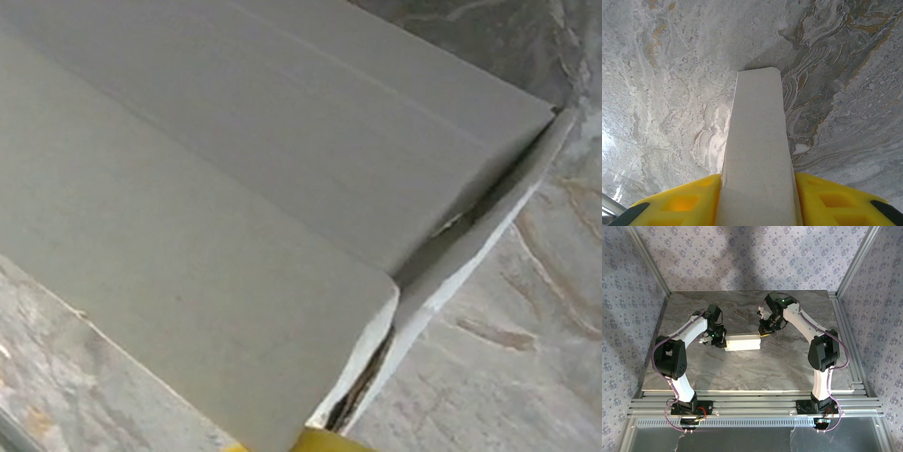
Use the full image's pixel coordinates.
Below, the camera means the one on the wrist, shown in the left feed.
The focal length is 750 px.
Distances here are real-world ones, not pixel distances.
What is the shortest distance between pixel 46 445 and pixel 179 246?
301 mm

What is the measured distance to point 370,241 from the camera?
10.1 cm

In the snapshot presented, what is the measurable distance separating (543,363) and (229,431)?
165mm

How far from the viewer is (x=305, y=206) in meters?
0.103

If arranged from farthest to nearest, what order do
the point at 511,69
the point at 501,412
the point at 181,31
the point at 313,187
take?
the point at 501,412
the point at 511,69
the point at 181,31
the point at 313,187

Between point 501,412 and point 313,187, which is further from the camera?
point 501,412

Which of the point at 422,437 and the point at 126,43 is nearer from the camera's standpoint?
the point at 126,43

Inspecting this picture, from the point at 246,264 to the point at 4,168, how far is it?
1.48 inches

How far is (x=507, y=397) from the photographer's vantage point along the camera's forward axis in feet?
0.783

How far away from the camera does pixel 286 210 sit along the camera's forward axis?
3.95 inches

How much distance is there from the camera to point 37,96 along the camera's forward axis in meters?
0.108

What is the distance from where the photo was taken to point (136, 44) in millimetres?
127

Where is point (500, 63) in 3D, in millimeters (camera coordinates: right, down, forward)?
(56, -45, 208)

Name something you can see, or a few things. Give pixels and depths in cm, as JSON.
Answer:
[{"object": "box", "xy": [105, 113], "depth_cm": 10.6}]

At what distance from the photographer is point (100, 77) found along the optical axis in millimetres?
112

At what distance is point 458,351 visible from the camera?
9.51 inches

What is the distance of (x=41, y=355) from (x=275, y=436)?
0.927ft

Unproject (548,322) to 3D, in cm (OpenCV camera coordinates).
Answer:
(7.3, 2.9, 22.5)
